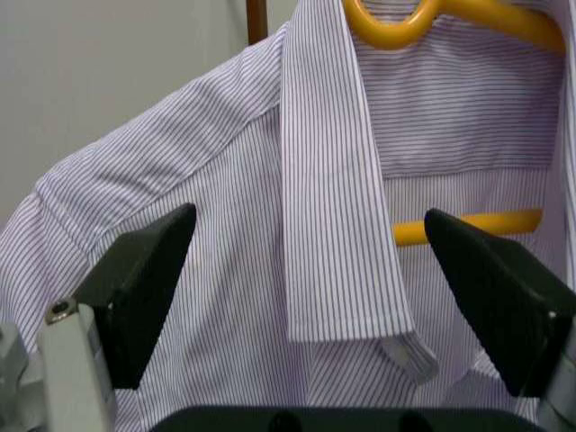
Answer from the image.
Distance from camera: which is greater, point (186,40) or point (71,34)? Answer: Point (186,40).
How far away does point (76,138) sit from the point where this was shot (centimetres)? Answer: About 43 cm.
What distance separates point (58,60) from the camera (centimetres)? Answer: About 41 cm.
